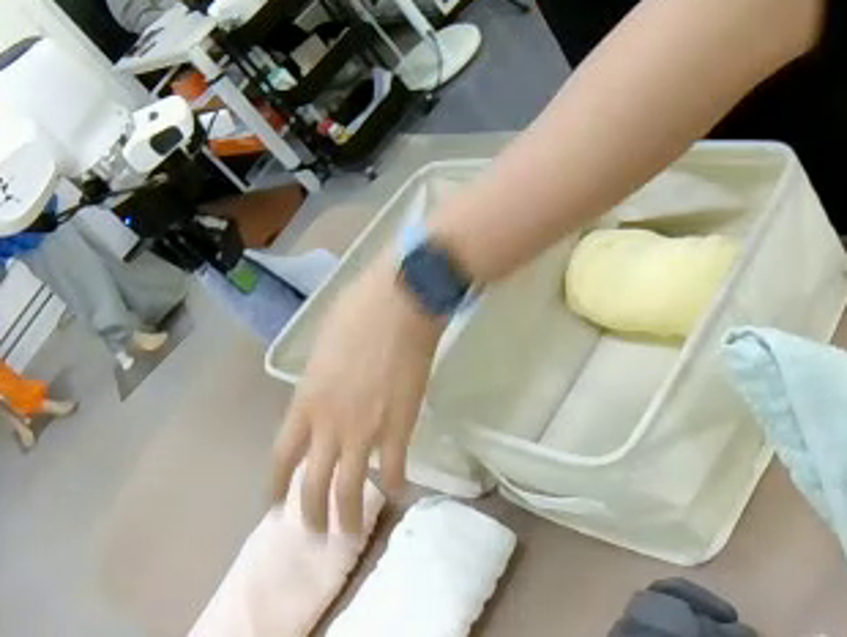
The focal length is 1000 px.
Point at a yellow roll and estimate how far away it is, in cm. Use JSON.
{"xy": [635, 282], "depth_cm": 77.0}
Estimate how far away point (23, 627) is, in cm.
287.7
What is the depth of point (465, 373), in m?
0.774
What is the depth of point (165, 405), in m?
3.206
